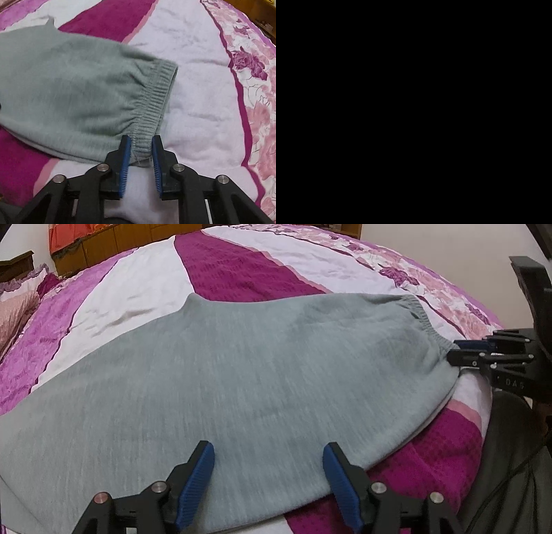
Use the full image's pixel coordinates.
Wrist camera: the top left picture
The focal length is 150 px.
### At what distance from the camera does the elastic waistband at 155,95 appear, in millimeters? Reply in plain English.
The depth of the elastic waistband at 155,95 is 148 mm.

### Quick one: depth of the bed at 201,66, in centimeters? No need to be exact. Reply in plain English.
The z-distance from the camera to the bed at 201,66 is 21 cm.

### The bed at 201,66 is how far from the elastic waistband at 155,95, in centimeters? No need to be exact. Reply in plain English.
The distance separating the elastic waistband at 155,95 and the bed at 201,66 is roughly 12 cm.

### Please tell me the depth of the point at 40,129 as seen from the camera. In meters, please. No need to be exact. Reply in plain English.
From the viewpoint of this photo, the point at 40,129 is 0.12 m away.

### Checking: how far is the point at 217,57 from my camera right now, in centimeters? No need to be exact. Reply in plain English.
The estimated depth of the point at 217,57 from the camera is 24 cm.

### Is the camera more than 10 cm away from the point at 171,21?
Yes.

